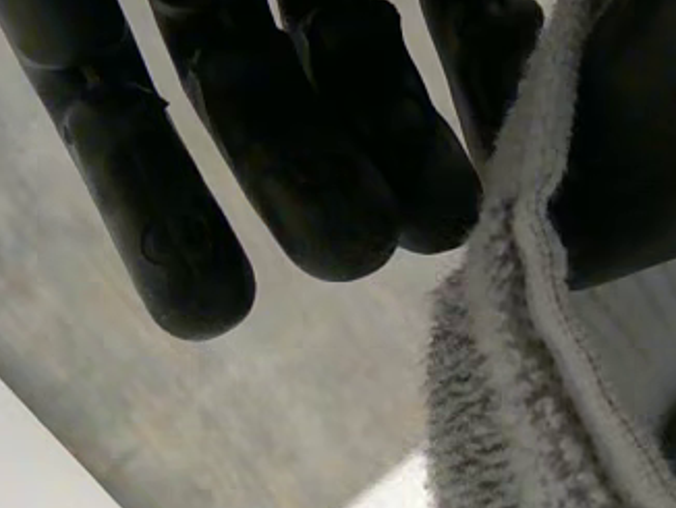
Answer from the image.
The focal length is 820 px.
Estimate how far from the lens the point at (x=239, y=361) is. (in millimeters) 608mm.
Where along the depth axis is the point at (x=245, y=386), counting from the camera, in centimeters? 60.9cm.
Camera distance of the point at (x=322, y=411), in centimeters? 60.9cm.
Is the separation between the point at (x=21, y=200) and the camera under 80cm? Yes.
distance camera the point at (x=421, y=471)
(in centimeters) 55.4cm.
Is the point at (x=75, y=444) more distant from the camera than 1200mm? No.
